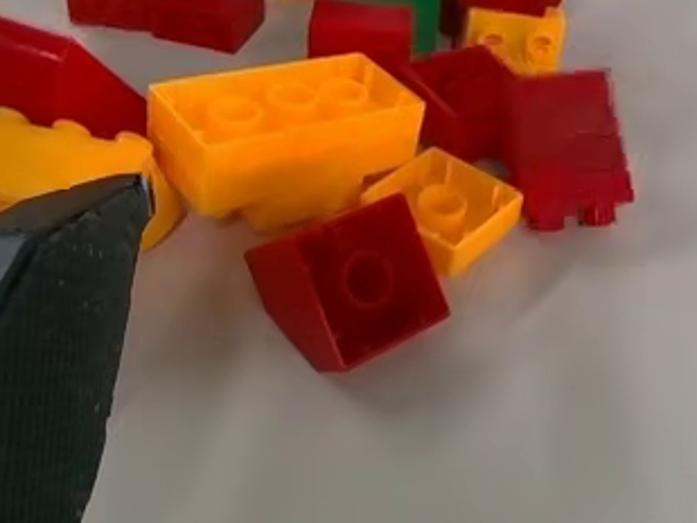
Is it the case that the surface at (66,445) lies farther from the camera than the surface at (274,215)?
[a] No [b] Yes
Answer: a
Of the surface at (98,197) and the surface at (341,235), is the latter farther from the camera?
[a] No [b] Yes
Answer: b
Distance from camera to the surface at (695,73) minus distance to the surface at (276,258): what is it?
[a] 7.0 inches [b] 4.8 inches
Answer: b
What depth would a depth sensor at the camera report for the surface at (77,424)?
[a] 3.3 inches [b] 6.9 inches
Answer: a
